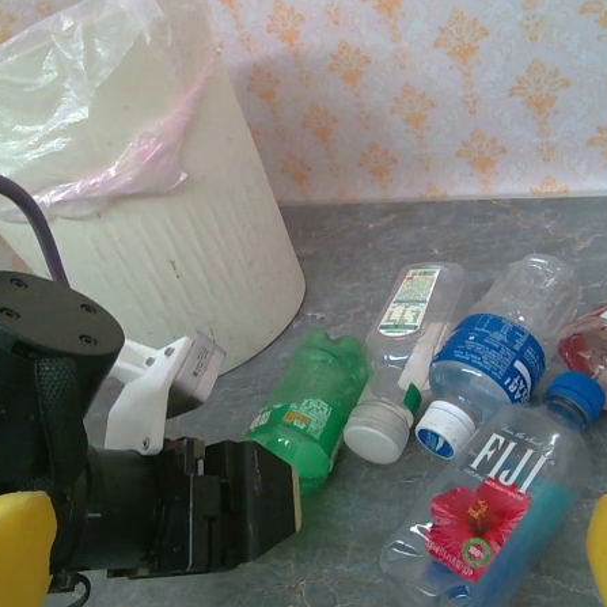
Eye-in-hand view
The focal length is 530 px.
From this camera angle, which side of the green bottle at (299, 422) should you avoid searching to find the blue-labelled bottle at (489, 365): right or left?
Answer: left
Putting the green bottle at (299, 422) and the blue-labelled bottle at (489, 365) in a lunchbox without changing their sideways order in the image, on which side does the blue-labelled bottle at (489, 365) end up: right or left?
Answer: right
